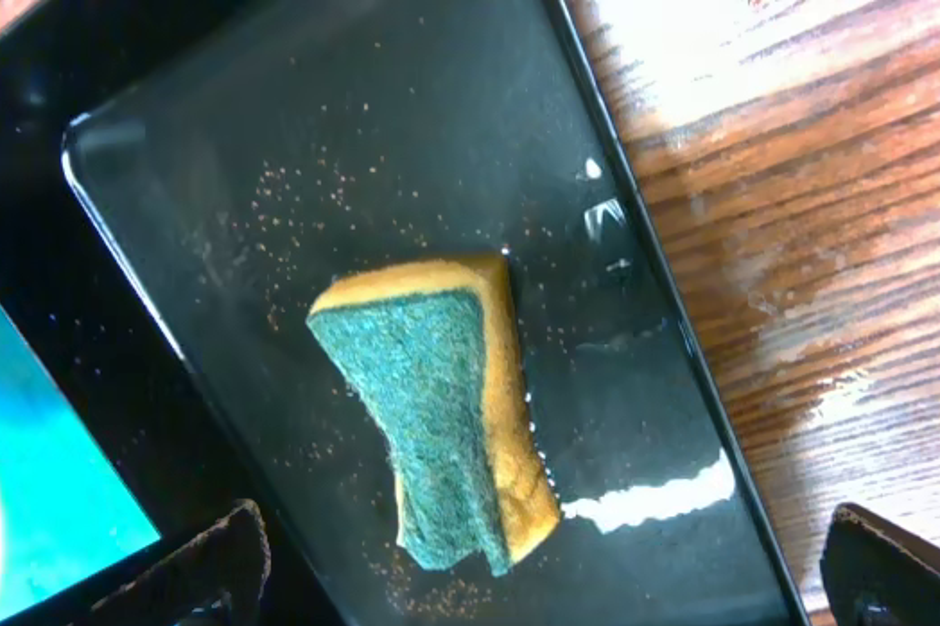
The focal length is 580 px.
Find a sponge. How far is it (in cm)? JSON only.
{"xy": [409, 321], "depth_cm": 15.3}
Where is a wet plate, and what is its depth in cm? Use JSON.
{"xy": [361, 137], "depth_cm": 16.9}
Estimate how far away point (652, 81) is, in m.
0.150
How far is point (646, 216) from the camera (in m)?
0.153
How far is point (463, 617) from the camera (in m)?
0.226
